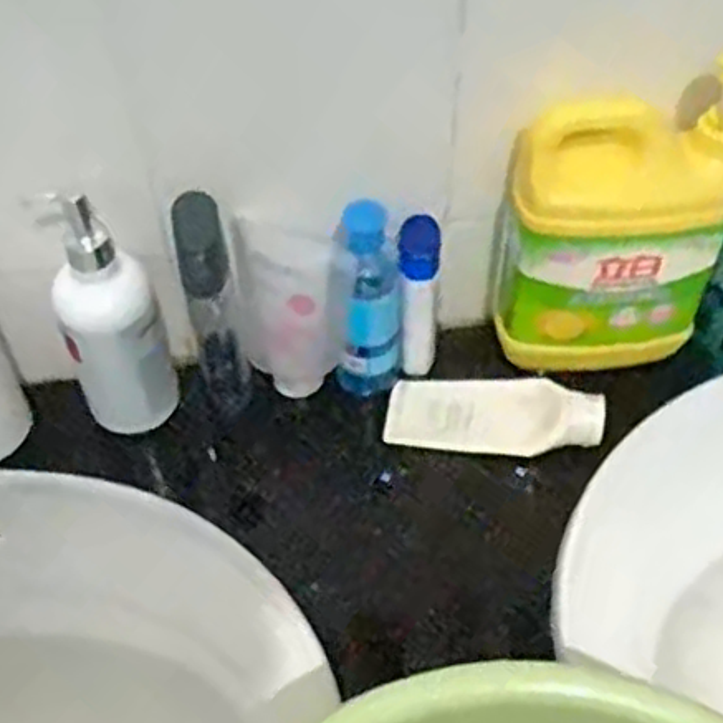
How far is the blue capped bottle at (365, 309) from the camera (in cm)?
71.0
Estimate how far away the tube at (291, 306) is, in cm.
72.4
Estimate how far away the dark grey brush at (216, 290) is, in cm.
69.4
